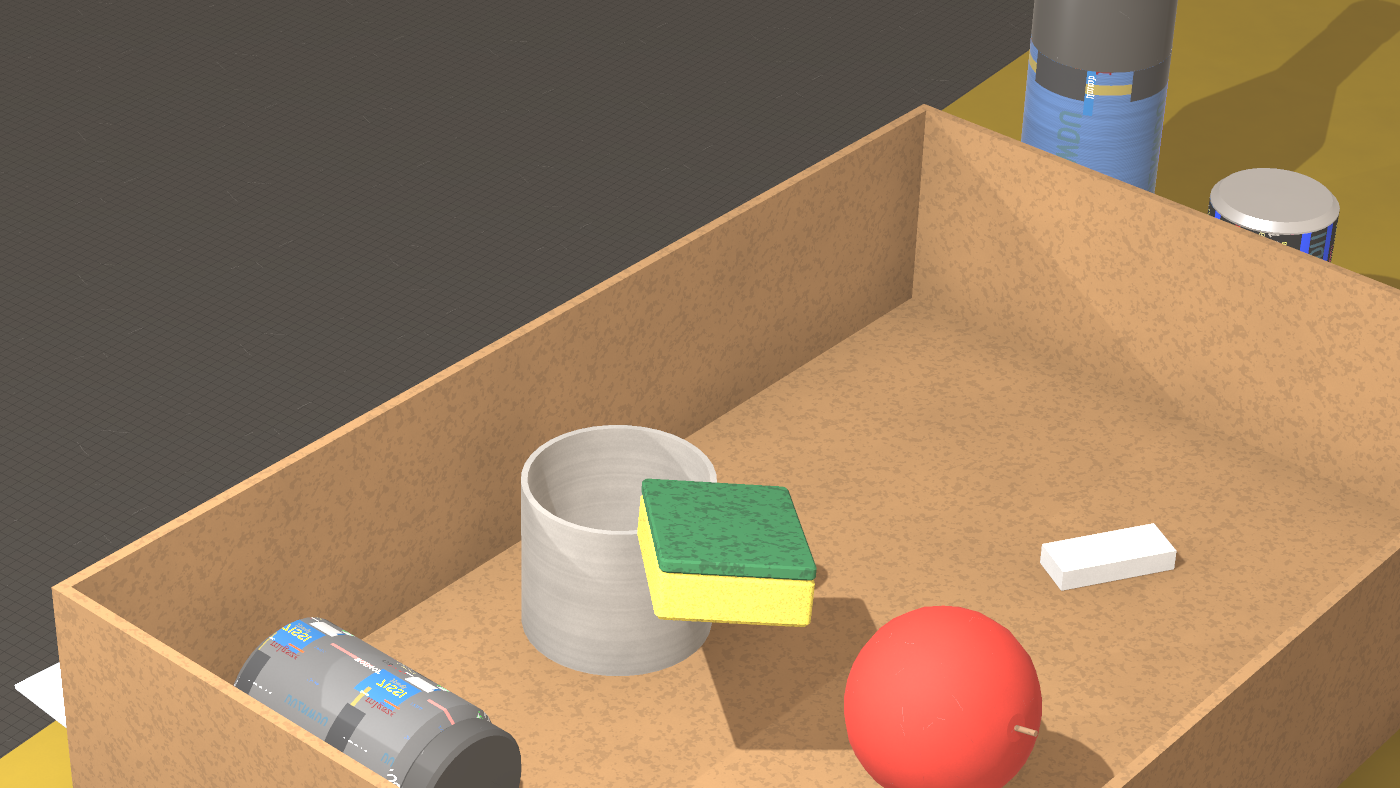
The mug at 598,569 appears at a camera distance of 1.4 m.
From the lens, the spot at 487,420 is about 1.4 m away.
The scene depth at the spot at 22,301 is 3.1 m.
